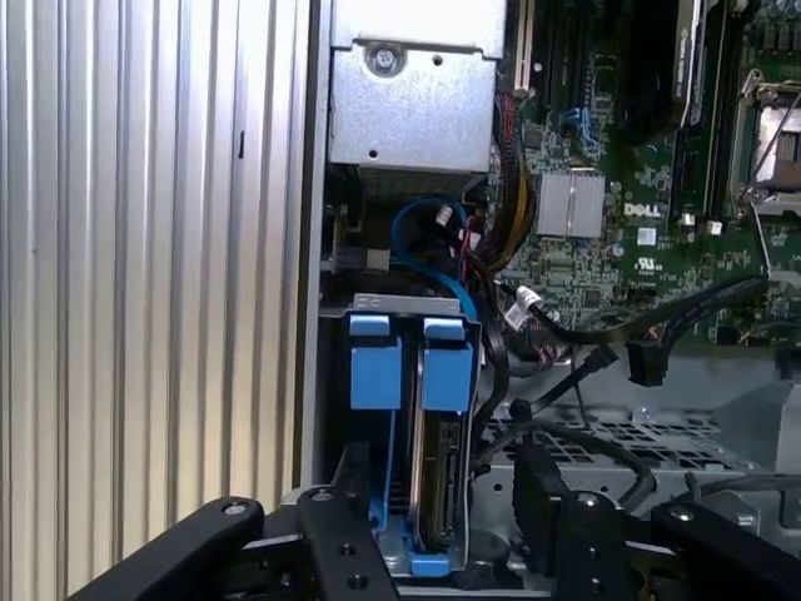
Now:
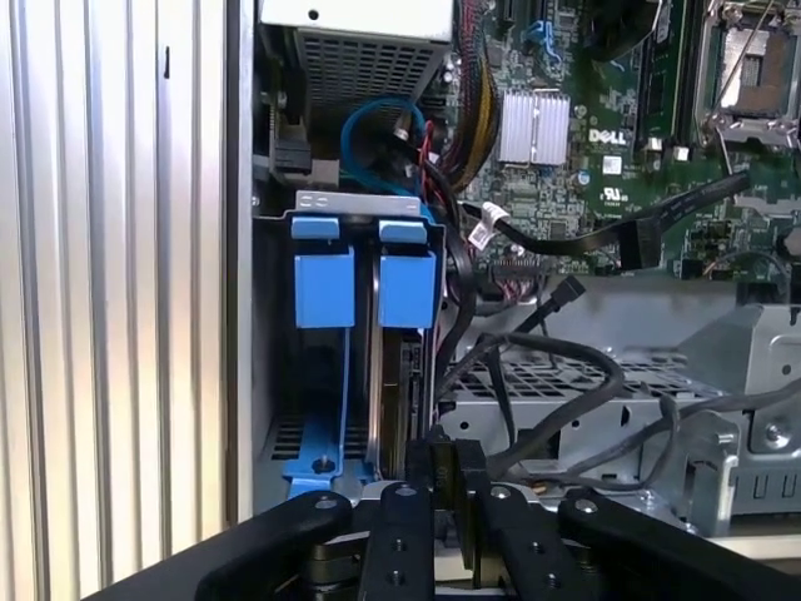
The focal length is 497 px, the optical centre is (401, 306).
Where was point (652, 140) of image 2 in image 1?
[685, 216]
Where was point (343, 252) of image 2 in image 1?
[392, 344]
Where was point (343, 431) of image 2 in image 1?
[387, 489]
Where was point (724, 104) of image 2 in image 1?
[759, 179]
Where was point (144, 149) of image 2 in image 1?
[219, 221]
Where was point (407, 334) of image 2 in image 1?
[446, 415]
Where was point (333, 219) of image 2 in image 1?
[384, 318]
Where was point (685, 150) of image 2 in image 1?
[718, 225]
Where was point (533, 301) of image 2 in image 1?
[568, 362]
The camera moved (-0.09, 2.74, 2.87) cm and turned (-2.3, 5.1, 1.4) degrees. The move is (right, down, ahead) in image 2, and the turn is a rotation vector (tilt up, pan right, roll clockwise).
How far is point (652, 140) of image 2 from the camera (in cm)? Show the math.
Match in image 1: (685, 216)
Lens distortion: small
With the camera's turn undone = (685, 216) rotated by (2.3, -5.1, -1.4) degrees = (629, 194)
Parallax in y = 194 - 140 = 54 px
Pixels from centre = 194 - 306 = -112 px
Depth = (focal length × move down - pixels from centre × move ahead) / parallax = (497 × 2.74 - (-112) × 2.87) / 54 = (1361.78 - (-321.44)) / 54 = 1683.22 / 54 = 31.2 cm
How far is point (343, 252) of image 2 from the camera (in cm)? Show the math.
Match in image 1: (392, 344)
Lens distortion: small
With the camera's turn undone = (392, 344) rotated by (2.3, -5.1, -1.4) degrees = (348, 325)
Parallax in y = 325 - 252 = 73 px
Pixels from centre = 325 - 306 = 19 px
Depth = (focal length × move down - pixels from centre × move ahead) / parallax = (497 × 2.74 - 19 × 2.87) / 73 = (1361.78 - 54.53) / 73 = 1307.25 / 73 = 17.9 cm
